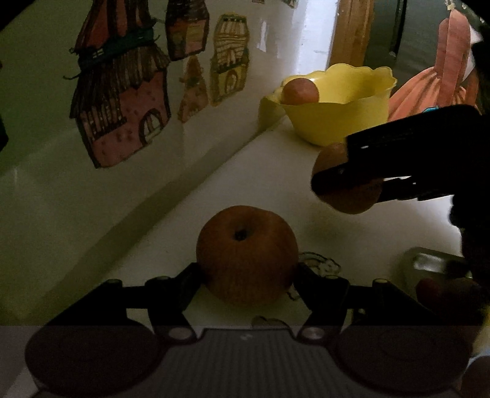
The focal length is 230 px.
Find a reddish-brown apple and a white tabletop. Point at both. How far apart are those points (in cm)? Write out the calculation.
Reddish-brown apple: at (246, 256), depth ≈ 11.8 cm
White tabletop: at (276, 171), depth ≈ 28.1 cm
Offset in the image plane ≈ 8.2 cm
Depth offset = 28.1 - 11.8 = 16.3 cm
Straight-line distance = √(offset in the image plane² + depth offset²) = √(8.2² + 16.3²) = 18.2 cm
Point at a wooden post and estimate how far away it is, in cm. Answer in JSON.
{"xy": [352, 34], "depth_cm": 33.4}
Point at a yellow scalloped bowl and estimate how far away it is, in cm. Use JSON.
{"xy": [340, 122], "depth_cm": 27.3}
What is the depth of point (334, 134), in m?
0.298
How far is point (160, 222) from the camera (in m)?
0.197
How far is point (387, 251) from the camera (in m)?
0.205
